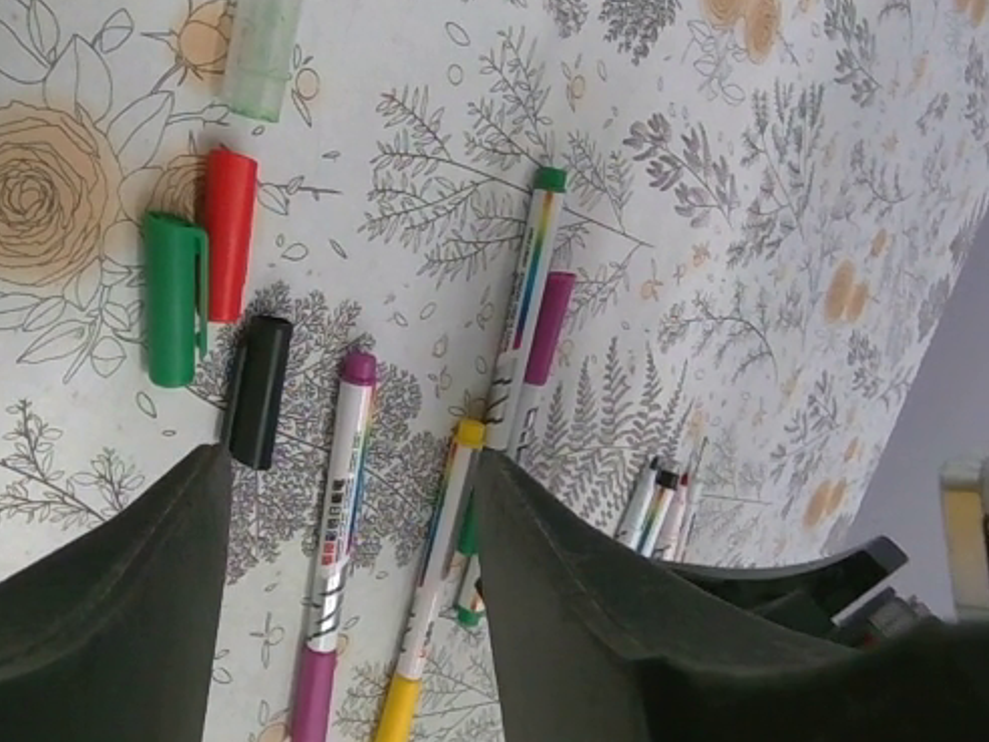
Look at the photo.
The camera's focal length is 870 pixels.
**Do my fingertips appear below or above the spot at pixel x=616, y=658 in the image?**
above

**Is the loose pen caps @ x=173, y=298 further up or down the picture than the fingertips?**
up

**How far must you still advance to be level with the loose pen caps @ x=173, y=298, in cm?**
approximately 5.9 cm

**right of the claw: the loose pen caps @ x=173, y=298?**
nope

